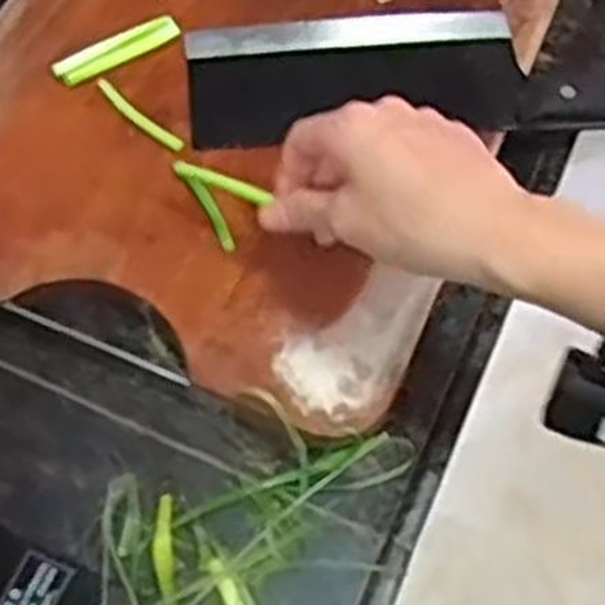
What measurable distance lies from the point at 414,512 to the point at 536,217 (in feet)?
0.56

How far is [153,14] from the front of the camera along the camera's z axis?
60.6 centimetres

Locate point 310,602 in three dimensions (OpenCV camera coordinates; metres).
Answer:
(0.003, 0.132, 0.491)

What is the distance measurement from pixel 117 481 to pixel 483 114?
0.888 feet

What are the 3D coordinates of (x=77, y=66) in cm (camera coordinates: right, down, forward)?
(-12.1, -12.6, 58.0)

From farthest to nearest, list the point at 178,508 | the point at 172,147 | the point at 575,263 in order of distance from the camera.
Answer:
1. the point at 172,147
2. the point at 178,508
3. the point at 575,263

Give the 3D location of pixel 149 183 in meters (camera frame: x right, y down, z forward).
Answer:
(-0.078, -0.061, 0.555)

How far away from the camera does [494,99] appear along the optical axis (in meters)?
0.59

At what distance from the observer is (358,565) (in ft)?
1.64

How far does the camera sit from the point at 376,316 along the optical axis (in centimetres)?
52.6

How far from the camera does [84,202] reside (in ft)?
1.81

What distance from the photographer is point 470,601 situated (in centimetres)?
126.1

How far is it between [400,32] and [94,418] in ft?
0.89

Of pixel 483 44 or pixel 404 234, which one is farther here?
pixel 483 44

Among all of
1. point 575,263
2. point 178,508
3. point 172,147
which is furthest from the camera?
point 172,147

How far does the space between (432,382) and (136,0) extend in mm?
270

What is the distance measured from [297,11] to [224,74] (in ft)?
0.20

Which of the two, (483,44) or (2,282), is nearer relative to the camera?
(2,282)

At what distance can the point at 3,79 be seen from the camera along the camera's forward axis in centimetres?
57.4

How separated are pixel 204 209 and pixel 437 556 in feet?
2.70

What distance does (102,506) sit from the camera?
50.2 cm

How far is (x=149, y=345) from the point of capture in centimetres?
53.9
